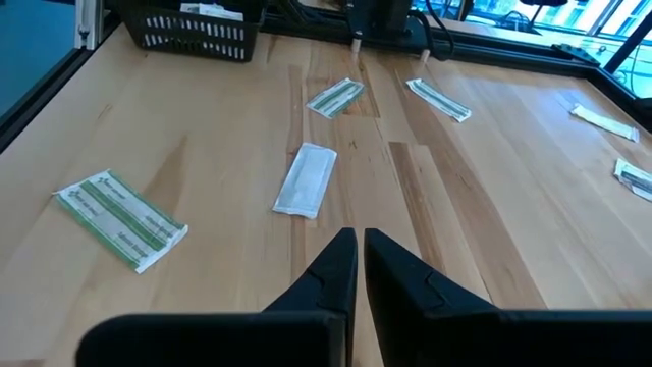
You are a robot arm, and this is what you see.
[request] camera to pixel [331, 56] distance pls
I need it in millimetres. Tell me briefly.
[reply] 450 millimeters from the camera.
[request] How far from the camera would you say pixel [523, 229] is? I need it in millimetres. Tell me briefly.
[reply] The depth is 290 millimeters.
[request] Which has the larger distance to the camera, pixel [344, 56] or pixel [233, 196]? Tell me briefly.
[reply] The farther one is pixel [344, 56].
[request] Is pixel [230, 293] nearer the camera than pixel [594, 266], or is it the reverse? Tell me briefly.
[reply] Pixel [230, 293] is closer.
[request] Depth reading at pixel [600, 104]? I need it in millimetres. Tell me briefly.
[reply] The depth is 503 millimeters.
